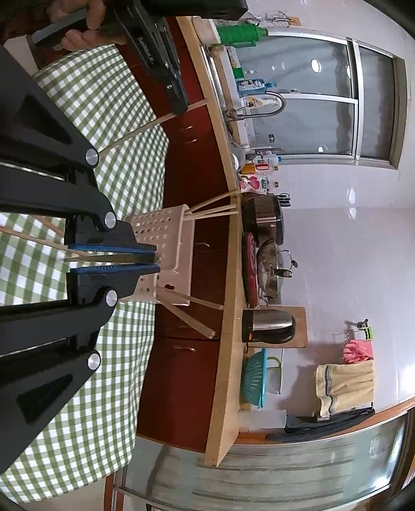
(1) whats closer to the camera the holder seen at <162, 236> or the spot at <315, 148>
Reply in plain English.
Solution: For the holder seen at <162, 236> versus the spot at <315, 148>, closer to the camera is the holder seen at <162, 236>.
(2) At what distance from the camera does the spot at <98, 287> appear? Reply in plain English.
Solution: Along the camera's viewing axis, the spot at <98, 287> is 69 mm out.
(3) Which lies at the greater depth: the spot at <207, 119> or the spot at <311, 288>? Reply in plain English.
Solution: From the camera's viewpoint, the farther of the spot at <207, 119> and the spot at <311, 288> is the spot at <311, 288>.
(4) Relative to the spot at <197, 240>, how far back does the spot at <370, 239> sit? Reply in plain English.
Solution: The depth offset of the spot at <370, 239> relative to the spot at <197, 240> is 390 mm.
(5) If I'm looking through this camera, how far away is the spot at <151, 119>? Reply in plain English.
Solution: The range from the camera to the spot at <151, 119> is 538 mm.
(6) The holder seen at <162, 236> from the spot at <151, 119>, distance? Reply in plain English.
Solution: Between the holder seen at <162, 236> and the spot at <151, 119>, the distance is 455 mm.
